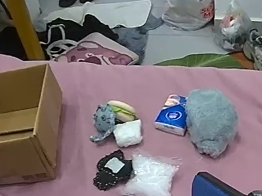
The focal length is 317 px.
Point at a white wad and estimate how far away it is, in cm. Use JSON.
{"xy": [128, 133], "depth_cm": 47.7}
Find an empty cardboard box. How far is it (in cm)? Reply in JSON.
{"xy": [8, 127], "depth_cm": 57.8}
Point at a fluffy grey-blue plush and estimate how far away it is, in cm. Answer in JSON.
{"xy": [210, 125], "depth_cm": 41.1}
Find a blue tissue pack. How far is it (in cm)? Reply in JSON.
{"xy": [172, 115], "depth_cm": 48.8}
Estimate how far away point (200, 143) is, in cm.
42.9
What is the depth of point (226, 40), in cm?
128.2
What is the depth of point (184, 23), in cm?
146.7
